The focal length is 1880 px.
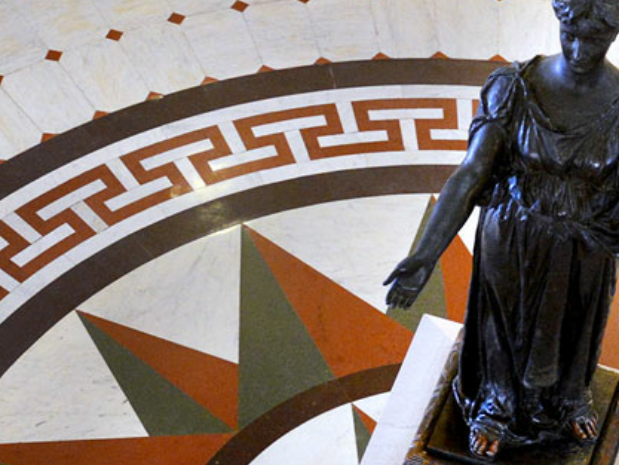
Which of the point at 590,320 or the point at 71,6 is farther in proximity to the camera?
the point at 71,6

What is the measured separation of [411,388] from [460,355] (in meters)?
0.51

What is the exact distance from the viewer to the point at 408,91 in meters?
9.22

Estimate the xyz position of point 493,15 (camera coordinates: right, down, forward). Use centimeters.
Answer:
(93, -109, 959)

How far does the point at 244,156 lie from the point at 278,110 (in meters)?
0.34

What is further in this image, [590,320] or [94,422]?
[94,422]

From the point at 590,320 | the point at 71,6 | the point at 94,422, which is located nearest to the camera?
the point at 590,320

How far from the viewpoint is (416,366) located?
6500 mm

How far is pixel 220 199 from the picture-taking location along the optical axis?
8.70 m

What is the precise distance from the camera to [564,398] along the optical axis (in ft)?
19.3

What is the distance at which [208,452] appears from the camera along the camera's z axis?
305 inches

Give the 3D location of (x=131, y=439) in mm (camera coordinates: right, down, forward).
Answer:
(-744, 860, 7783)

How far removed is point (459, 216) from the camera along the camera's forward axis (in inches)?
210

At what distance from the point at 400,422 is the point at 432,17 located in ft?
12.2

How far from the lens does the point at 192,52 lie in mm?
9316

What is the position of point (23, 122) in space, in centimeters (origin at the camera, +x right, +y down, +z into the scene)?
(-137, -52, 897)

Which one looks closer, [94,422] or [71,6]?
[94,422]

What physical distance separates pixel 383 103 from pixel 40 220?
178cm

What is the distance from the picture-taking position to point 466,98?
363 inches

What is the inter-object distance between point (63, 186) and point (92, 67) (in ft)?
2.61

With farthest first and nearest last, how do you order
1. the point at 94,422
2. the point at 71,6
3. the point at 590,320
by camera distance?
the point at 71,6 → the point at 94,422 → the point at 590,320

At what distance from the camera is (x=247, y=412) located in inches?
311

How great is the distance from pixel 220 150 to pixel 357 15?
1159 mm
